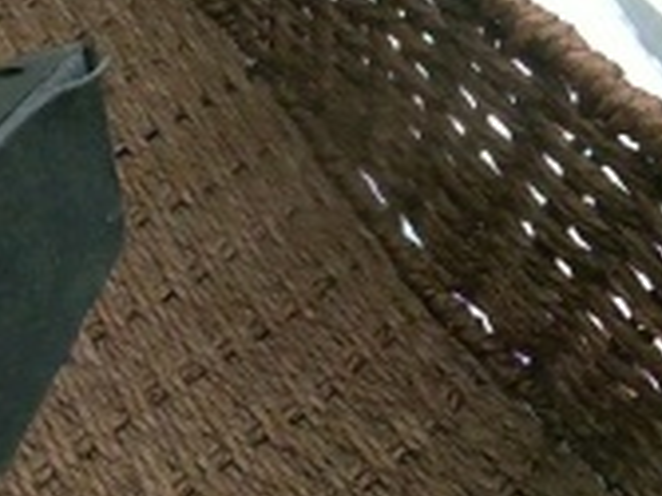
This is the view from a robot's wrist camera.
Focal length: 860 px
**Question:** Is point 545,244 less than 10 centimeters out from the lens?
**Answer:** no

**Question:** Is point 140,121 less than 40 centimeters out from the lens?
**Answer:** yes

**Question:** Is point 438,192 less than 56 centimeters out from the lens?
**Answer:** yes

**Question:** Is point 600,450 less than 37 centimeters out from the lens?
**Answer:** yes

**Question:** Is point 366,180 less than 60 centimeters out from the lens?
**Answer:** yes

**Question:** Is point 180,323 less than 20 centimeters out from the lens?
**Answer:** no

